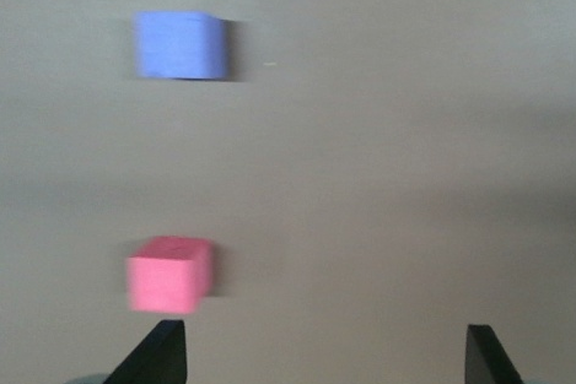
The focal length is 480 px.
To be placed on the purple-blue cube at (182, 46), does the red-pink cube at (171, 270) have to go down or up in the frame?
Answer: up
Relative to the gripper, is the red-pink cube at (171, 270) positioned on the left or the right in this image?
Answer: left
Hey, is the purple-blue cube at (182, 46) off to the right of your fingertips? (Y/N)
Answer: N
